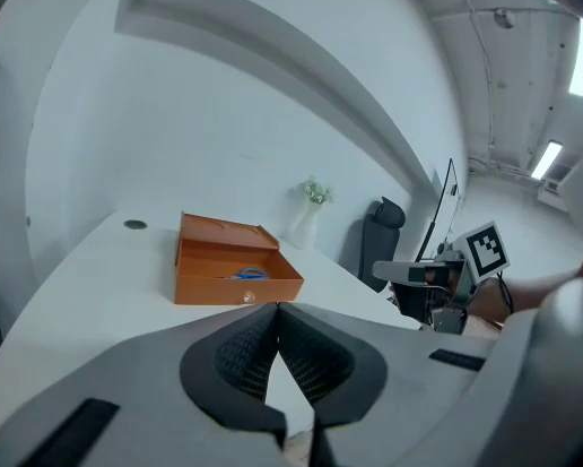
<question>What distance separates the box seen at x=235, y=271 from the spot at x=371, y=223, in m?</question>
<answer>The distance is about 0.997 m.</answer>
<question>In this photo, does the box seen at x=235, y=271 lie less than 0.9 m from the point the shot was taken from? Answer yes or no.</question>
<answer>Yes.</answer>
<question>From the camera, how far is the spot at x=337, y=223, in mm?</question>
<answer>I'd say 1062 mm.</answer>
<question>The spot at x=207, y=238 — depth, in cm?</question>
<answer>The spot at x=207, y=238 sits about 38.4 cm away.</answer>
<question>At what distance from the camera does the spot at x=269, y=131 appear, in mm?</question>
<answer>Close to 629 mm.</answer>
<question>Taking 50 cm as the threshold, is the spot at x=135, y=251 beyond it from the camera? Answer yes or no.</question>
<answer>No.</answer>
